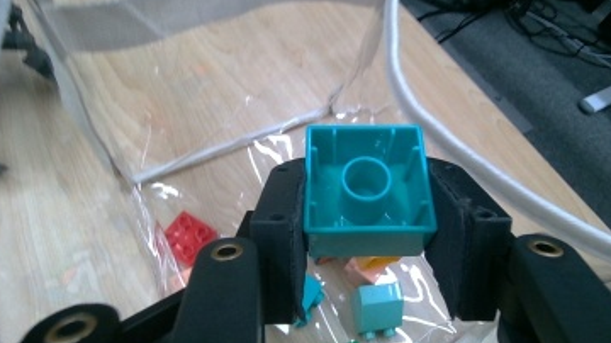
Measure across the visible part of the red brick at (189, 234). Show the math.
True size ≈ 3.0 cm
Endpoints: (173, 254), (202, 221)
Size in the image = √((202 - 173)² + (254 - 221)²) = 44 px
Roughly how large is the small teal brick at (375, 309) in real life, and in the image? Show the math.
True size ≈ 3.5 cm
Endpoints: (354, 312), (403, 306)
Size in the image = √((403 - 354)² + (312 - 306)²) = 49 px
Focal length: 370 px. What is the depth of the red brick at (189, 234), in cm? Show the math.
Depth = focal length · true size / size in the image = 370 · 3.0 / 44 = 25.2 cm
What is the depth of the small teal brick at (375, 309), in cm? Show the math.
Depth = focal length · true size / size in the image = 370 · 3.5 / 49 = 26.4 cm
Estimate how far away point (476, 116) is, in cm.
41.7
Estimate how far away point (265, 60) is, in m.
0.399
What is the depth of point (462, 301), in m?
0.076
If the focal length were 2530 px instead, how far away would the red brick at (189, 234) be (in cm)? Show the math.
Depth = focal length · true size / size in the image = 2530 · 3.0 / 44 = 172.5 cm
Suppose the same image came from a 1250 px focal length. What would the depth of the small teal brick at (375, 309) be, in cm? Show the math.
Depth = focal length · true size / size in the image = 1250 · 3.5 / 49 = 89.3 cm
